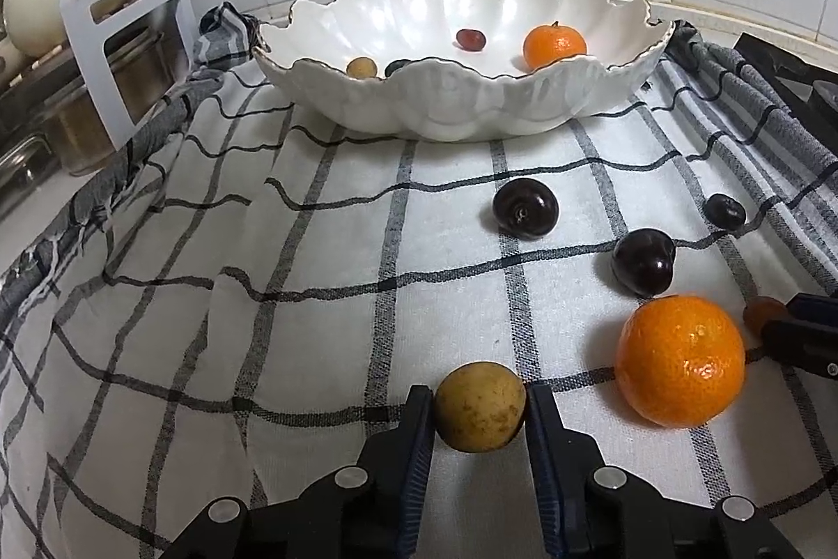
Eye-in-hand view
The displacement taking the white bowl near (451, 95) to the checked cloth near (238, 303), expressed in the camera's left/right, up/down and forward/back, is 8.7 centimetres left, 9.0 centimetres down and 1.6 centimetres back.
With respect to the checked cloth near (238, 303), the small yellow fruit near (482, 398) is positioned to the right in the frame.
Camera depth of the checked cloth near (238, 303) relative to the small yellow fruit near (482, 398): farther.
Vertical direction of the white bowl near (451, 95) from the small yellow fruit near (482, 398) in the frame: up
